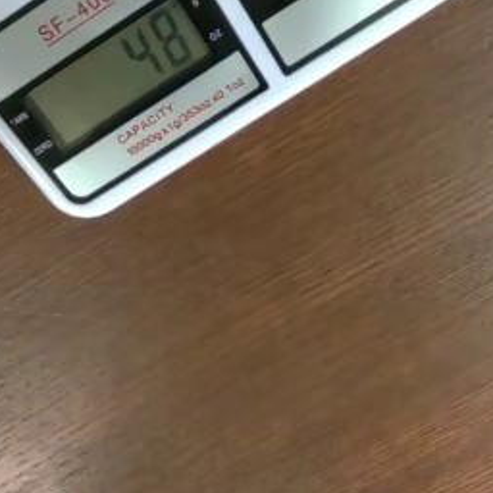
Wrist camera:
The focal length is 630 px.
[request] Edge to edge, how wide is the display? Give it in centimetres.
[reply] approx. 1.9 centimeters
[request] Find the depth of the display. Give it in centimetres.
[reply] approx. 17.5 centimeters
